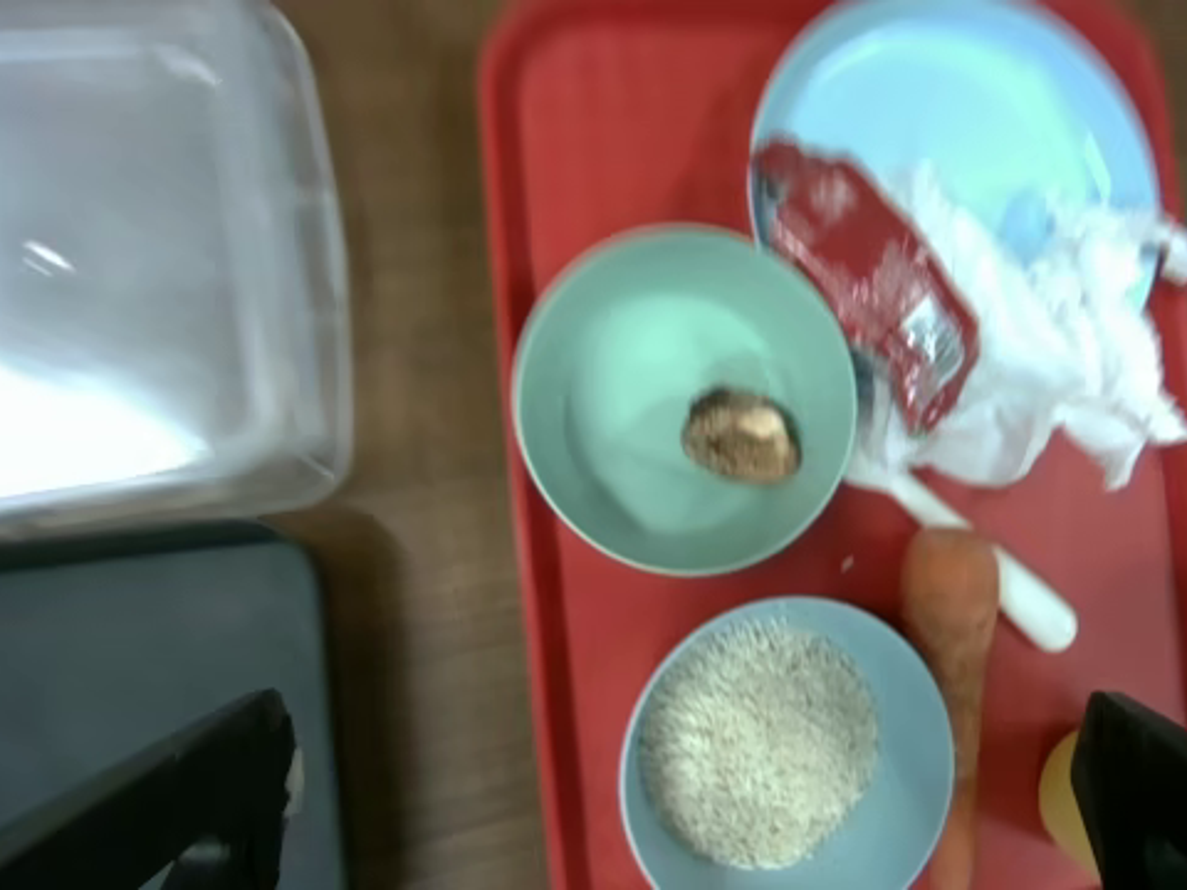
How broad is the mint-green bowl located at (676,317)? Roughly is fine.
12 cm.
